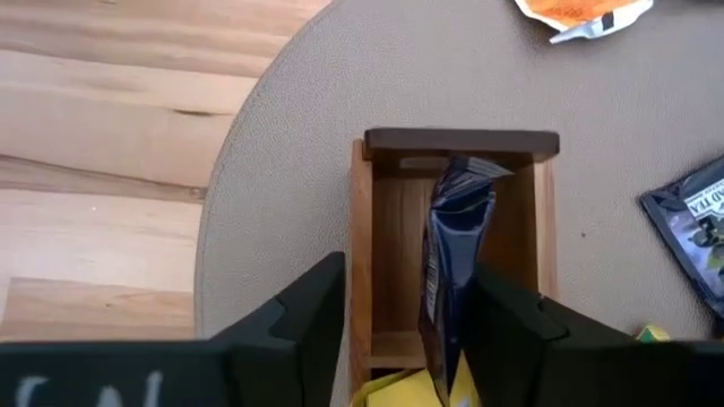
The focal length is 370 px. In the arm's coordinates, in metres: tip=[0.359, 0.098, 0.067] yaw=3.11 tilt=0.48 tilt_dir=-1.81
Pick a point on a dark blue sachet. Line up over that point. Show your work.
Dark blue sachet: at (454, 266)
Going straight down, the gripper lands at: (372, 264)
Offset right in the image ≈ 0.006 m
Offset up in the image ≈ 0.002 m
Image right, in the arm's axes = (cos(yaw), sin(yaw)) = (cos(3.11), sin(3.11)) = (-1.000, 0.032)
Image up, in the arm's axes = (-sin(yaw), cos(yaw)) = (-0.032, -1.000)
Move = offset right × image right + offset up × image up = 0.006 × (-1.000, 0.032) + 0.002 × (-0.032, -1.000) = (-0.006, -0.002) m
New position = tip + move = (0.359, 0.098) + (-0.006, -0.002) = (0.353, 0.096) m
Distance to move = √((-0.006)² + (-0.002)²) = 0.006 m
Lined up already (within 0.02 m)? 0.006 < 0.02, so yes
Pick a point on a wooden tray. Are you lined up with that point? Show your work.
Wooden tray: at (361, 236)
Going straight down, the gripper lands at: (372, 264)
Offset right in the image ≈ -0.008 m
Offset up in the image ≈ 0.012 m
Image right, in the arm's axes = (cos(yaw), sin(yaw)) = (cos(3.11), sin(3.11)) = (-1.000, 0.032)
Image up, in the arm's axes = (-sin(yaw), cos(yaw)) = (-0.032, -1.000)
Move = offset right × image right + offset up × image up = -0.008 × (-1.000, 0.032) + 0.012 × (-0.032, -1.000) = (0.008, -0.012) m
New position = tip + move = (0.359, 0.098) + (0.008, -0.012) = (0.367, 0.086) m
Distance to move = √(0.008² + (-0.012)²) = 0.014 m
Lined up (within 0.02 m)? 0.014 < 0.02, so yes
